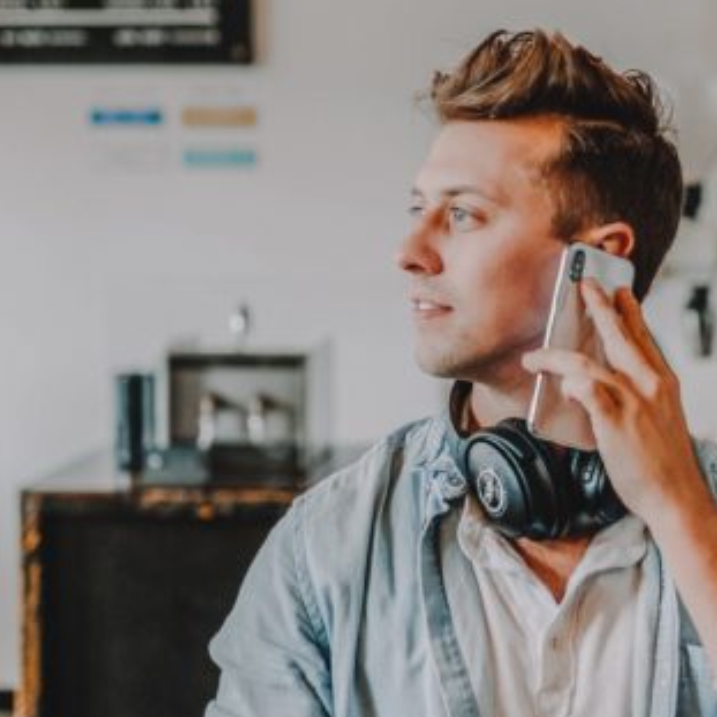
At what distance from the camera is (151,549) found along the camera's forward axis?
3.03 metres

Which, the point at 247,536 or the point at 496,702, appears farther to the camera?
the point at 247,536

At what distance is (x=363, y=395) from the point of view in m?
4.38

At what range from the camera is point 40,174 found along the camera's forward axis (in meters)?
4.49

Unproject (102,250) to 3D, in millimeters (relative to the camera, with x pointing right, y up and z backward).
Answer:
(-678, 287, -4481)

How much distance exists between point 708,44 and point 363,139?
915mm

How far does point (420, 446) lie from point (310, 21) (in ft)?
9.51

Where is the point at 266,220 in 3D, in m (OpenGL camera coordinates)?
(-0.24, 0.36, -4.41)

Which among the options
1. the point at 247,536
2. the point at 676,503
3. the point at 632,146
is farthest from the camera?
the point at 247,536

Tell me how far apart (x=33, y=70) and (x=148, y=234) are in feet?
1.71

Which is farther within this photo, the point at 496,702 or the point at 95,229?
the point at 95,229

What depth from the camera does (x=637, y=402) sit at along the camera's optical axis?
1347mm

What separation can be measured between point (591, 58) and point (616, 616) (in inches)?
20.9

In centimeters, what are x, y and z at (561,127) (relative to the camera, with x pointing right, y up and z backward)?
(19, 22, -158)

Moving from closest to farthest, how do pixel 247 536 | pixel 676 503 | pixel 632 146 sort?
pixel 676 503 < pixel 632 146 < pixel 247 536

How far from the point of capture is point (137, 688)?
3.04 meters

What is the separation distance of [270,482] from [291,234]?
1.43 metres

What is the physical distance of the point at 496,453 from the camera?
4.87ft

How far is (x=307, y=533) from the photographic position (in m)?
1.58

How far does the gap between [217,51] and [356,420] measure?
102 cm

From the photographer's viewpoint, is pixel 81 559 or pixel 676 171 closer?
pixel 676 171

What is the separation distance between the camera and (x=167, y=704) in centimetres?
303

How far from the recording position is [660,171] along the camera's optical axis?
164 cm
